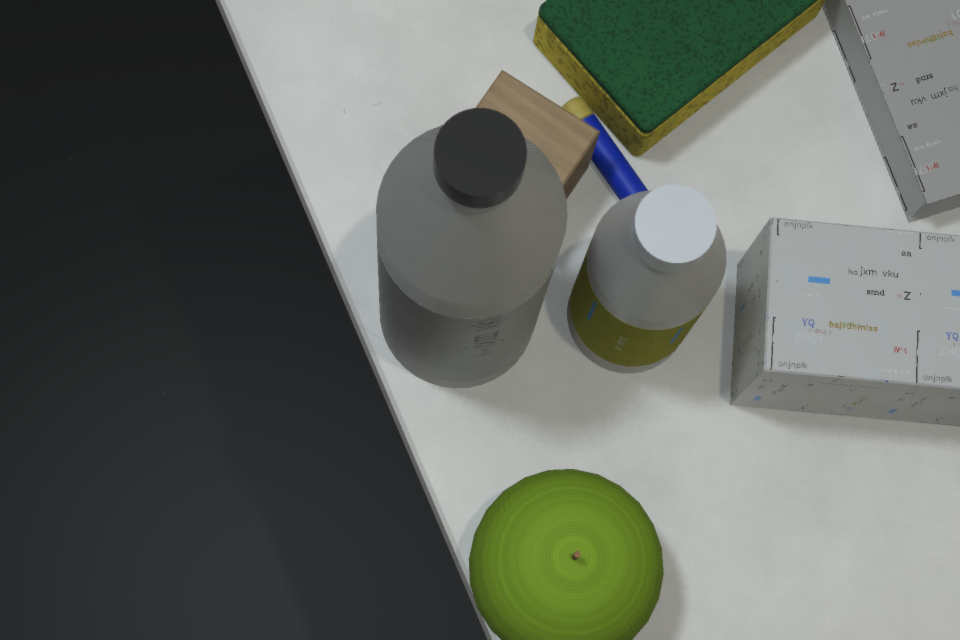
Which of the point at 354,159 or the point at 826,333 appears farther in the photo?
the point at 354,159

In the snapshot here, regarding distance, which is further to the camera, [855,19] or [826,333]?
[855,19]

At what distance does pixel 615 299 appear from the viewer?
2.190 ft

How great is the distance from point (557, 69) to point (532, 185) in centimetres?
20.9

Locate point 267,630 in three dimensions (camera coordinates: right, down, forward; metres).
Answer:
(-0.191, 0.279, 1.566)

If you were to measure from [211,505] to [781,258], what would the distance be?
98.0cm

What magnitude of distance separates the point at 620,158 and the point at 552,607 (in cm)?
21.2

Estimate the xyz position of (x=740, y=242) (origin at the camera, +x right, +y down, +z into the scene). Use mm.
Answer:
(117, -35, 779)

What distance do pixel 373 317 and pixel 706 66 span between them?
0.182m

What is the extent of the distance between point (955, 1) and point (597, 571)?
0.313 metres

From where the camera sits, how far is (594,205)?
0.780 metres

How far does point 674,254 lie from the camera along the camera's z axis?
2.070ft

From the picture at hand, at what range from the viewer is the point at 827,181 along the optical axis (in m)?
0.787

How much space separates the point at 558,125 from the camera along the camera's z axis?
735 millimetres

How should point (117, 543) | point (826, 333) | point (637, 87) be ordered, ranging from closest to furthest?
point (826, 333) < point (637, 87) < point (117, 543)

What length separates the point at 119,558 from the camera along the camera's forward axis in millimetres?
1575

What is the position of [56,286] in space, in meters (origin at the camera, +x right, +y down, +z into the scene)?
(-0.397, -0.031, 1.632)

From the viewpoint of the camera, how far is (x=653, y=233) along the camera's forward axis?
633 millimetres

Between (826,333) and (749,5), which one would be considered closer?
(826,333)

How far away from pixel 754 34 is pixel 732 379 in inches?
5.96

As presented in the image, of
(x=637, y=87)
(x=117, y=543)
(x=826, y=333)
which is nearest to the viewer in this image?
(x=826, y=333)

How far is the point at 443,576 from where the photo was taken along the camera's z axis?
1584 millimetres

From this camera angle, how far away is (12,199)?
1.650m
